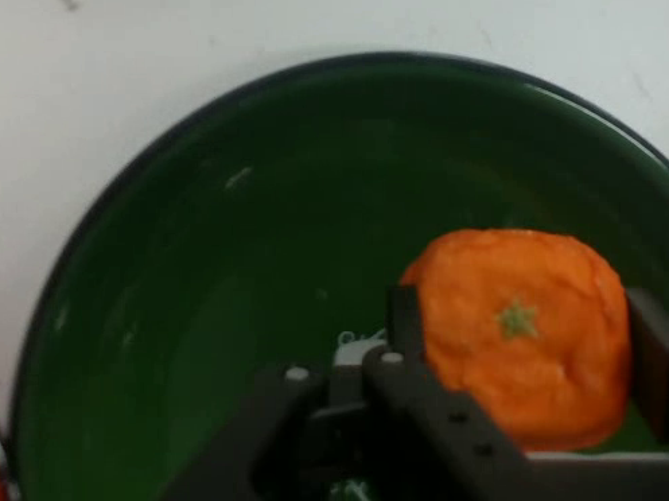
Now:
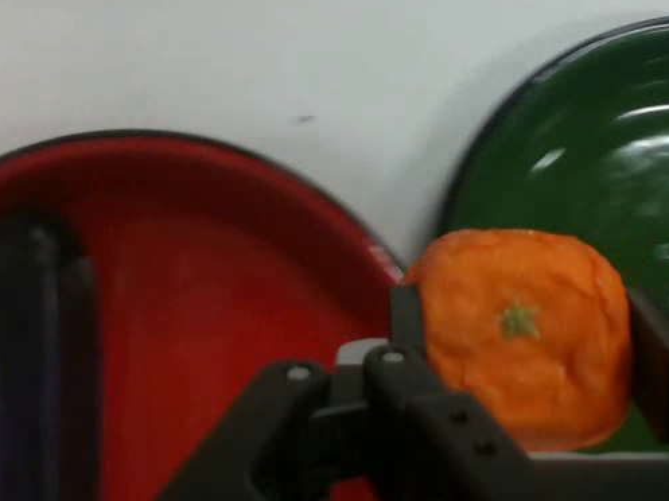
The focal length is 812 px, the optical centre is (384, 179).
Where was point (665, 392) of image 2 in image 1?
on the gripper
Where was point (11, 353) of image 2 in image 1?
out of view
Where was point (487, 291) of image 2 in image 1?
moved
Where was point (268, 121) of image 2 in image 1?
out of view
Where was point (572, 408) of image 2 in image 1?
moved
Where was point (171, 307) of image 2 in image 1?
out of view
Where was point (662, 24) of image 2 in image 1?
[343, 71]
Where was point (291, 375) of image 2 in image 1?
on the gripper
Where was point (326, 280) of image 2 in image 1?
out of view
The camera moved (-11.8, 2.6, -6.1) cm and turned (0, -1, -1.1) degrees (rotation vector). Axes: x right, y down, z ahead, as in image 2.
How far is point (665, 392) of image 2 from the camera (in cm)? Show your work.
Same point in image 1: it moves with the camera, so can't triangulate
Depth ≈ 14.7 cm
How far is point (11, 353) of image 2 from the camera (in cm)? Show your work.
Same point in image 1: out of view, so can't triangulate
Depth ≈ 28.7 cm
